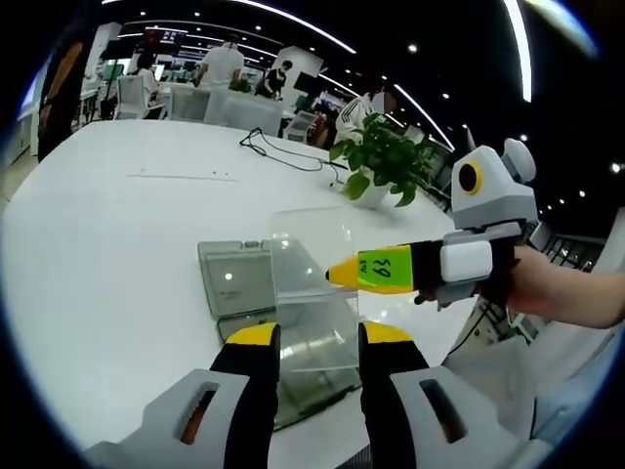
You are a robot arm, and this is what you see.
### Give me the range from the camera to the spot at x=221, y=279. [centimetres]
22.0 cm.

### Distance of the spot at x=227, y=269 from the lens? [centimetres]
23.7 cm.

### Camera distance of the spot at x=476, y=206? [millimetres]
126 mm.

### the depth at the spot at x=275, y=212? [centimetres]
43.6 cm.

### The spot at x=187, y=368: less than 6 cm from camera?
No.

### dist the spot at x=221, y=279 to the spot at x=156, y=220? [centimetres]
17.6 cm.

